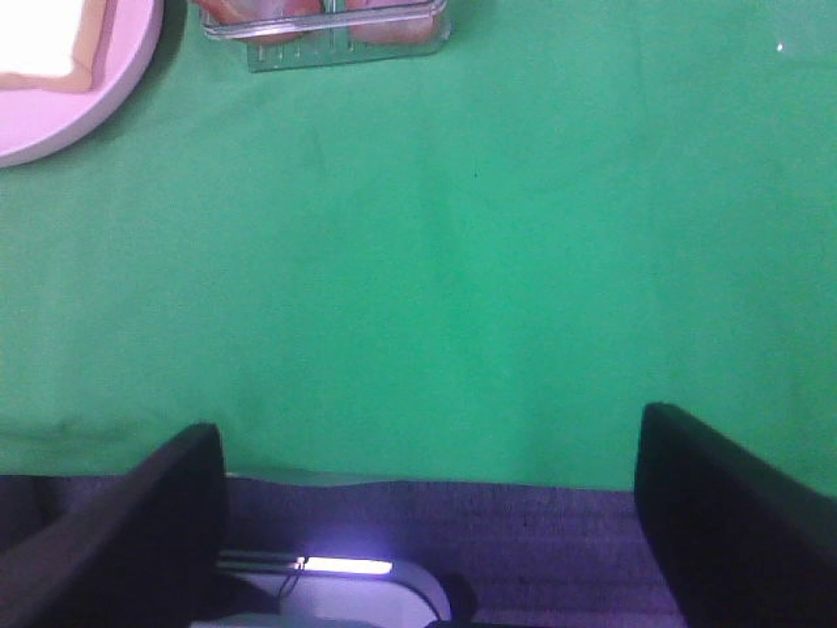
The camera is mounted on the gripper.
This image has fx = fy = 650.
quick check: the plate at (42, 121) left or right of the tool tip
For the plate at (42, 121), it's left.
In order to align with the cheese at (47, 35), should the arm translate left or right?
Pretty sure it's left.
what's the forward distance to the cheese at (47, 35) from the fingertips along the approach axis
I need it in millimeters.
Something like 309mm.
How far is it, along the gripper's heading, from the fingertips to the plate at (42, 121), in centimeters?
Looks like 30.4cm.
